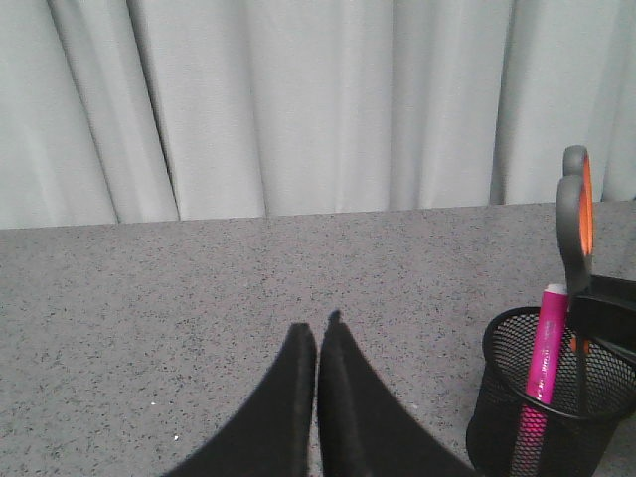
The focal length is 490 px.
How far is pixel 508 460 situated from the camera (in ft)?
0.998

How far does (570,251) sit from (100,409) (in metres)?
0.342

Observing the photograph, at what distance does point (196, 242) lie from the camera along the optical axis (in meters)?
0.560

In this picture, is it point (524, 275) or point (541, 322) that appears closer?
point (541, 322)

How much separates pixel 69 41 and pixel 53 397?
0.340m

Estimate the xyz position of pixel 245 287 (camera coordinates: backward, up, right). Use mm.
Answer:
(-493, -69, -73)

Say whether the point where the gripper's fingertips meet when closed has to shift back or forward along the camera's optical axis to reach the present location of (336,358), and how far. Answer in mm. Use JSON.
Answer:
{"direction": "back", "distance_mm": 24}

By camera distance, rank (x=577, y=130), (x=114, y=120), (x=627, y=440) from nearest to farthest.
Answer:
(x=627, y=440), (x=114, y=120), (x=577, y=130)

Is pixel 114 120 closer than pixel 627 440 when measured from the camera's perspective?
No

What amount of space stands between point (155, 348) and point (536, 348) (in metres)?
0.302

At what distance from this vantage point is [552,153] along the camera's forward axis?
0.609 m

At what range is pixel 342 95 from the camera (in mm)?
534

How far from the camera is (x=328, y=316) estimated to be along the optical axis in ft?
1.508

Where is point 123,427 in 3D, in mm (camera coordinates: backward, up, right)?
(-360, -152, -142)

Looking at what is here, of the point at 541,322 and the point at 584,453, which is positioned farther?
the point at 541,322

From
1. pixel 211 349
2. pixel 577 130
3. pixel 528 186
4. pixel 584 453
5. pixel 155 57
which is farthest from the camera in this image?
pixel 528 186

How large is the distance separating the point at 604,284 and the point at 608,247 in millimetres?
316

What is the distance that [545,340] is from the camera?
1.005ft

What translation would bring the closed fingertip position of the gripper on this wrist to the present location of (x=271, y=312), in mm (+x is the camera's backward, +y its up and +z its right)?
(-347, -56, -44)

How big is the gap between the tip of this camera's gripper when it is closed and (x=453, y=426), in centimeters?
28.9

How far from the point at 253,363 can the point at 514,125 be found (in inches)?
16.63

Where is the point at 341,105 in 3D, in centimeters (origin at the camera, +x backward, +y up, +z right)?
(-54.1, 12.5, 2.5)

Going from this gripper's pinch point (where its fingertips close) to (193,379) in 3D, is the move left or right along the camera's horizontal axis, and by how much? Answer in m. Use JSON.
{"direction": "left", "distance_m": 0.101}

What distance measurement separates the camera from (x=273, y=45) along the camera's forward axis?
1.765 ft

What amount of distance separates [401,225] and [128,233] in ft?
1.065

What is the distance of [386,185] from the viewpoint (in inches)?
23.91

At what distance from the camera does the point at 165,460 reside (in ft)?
1.113
